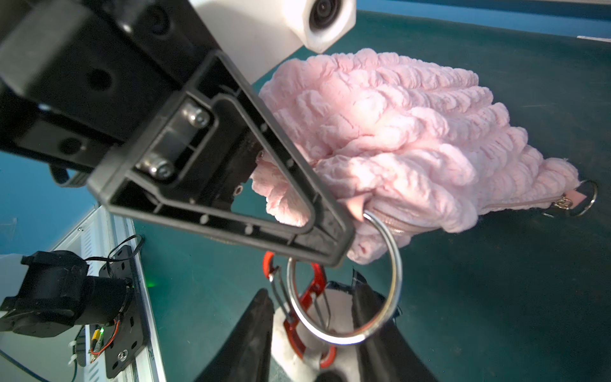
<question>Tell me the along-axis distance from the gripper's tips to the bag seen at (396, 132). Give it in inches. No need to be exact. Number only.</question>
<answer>2</answer>
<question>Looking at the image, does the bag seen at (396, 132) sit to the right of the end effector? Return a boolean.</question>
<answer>true</answer>
